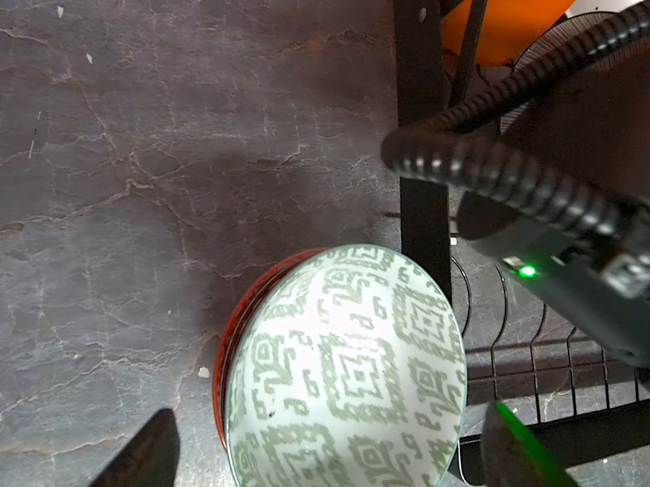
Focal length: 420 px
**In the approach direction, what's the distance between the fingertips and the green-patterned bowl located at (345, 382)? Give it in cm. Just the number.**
9.6

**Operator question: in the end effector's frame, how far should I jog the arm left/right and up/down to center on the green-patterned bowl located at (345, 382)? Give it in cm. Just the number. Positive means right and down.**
[0.8, 10.2]

